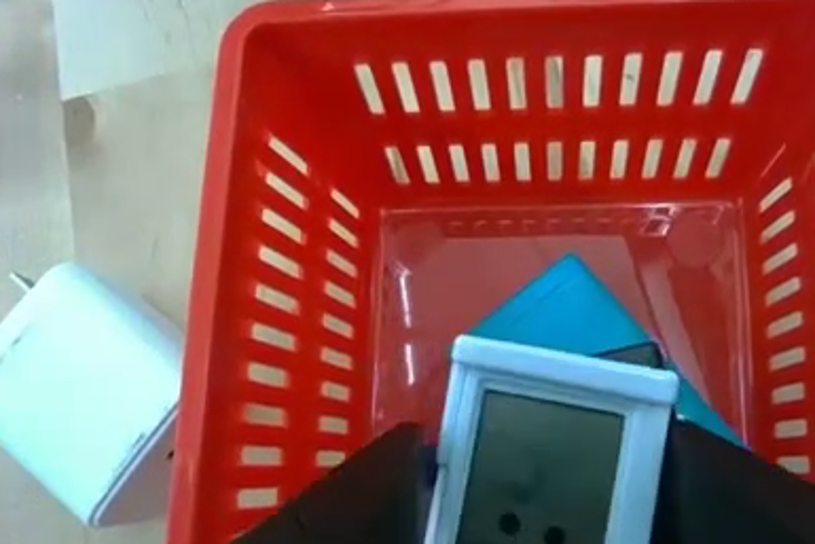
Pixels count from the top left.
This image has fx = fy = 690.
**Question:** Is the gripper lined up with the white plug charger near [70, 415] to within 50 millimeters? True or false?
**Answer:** false

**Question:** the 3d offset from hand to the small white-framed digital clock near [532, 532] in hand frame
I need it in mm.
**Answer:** 3 millimeters left / 9 millimeters down / 10 millimeters back

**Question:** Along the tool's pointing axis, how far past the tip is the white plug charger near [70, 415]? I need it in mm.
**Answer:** approx. 23 millimeters

